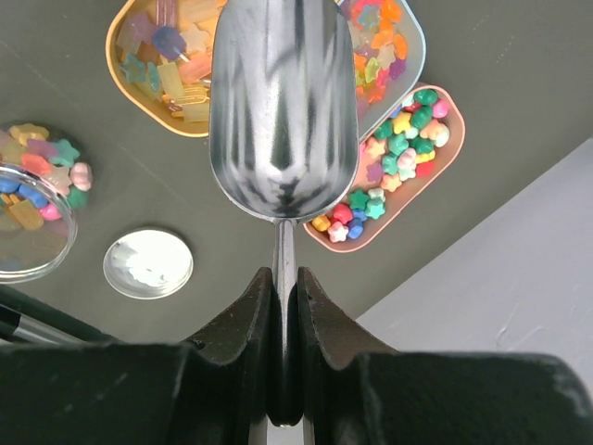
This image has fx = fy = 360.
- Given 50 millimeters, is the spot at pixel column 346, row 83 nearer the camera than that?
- no
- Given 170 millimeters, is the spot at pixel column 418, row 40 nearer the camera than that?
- no
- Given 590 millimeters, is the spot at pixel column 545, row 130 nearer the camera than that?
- yes
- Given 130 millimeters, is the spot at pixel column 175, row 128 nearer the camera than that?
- no
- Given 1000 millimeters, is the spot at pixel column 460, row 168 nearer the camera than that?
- yes
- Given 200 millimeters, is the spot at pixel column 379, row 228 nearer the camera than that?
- no
